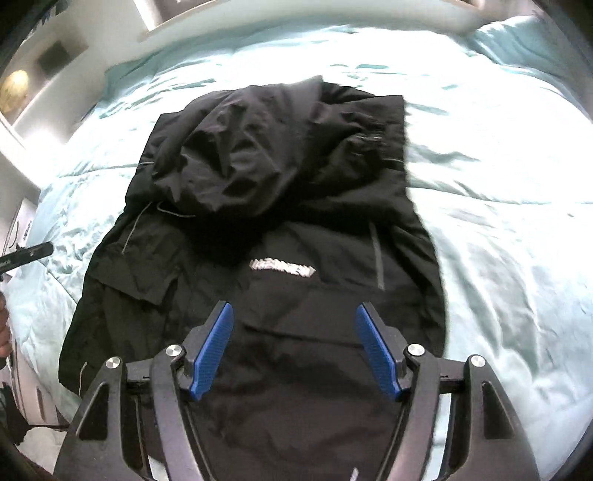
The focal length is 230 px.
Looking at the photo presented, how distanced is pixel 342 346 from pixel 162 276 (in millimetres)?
228

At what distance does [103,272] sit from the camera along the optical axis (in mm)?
273

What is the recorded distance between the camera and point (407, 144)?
0.297m

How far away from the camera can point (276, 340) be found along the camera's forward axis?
0.208m

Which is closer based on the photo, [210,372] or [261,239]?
[210,372]

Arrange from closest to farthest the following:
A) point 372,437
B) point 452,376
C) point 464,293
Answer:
point 452,376 → point 372,437 → point 464,293

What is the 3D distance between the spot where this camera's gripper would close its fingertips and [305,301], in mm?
94

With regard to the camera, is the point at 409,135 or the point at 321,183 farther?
the point at 409,135

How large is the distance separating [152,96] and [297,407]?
0.865 metres

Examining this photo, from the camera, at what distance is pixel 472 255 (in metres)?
0.212

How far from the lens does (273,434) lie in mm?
165

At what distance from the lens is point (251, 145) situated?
9.73 inches

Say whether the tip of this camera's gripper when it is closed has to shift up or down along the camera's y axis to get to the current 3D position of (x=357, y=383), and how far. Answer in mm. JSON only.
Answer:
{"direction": "down", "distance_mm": 90}

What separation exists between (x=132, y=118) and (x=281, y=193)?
25.64 inches

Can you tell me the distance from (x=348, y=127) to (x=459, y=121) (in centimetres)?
25.6

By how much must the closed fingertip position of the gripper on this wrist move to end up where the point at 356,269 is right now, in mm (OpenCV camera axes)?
(62, -15, 99)

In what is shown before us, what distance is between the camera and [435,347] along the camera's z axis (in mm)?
184

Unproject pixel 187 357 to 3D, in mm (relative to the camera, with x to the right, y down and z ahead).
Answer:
(-38, 39, 68)

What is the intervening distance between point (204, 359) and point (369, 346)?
0.225 ft

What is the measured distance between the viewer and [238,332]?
8.50 inches

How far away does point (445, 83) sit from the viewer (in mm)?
316

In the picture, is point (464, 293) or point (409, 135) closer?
point (464, 293)

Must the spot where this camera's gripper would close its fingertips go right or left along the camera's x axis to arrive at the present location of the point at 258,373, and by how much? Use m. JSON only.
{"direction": "left", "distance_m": 0.036}

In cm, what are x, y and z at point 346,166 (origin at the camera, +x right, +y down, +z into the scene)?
(5.8, -9.2, 24.0)

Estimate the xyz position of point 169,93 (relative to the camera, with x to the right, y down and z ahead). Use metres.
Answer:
(-0.373, -0.465, 0.489)

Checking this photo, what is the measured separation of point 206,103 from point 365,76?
1.120 feet

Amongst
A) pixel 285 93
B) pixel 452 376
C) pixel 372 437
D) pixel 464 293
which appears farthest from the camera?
pixel 285 93
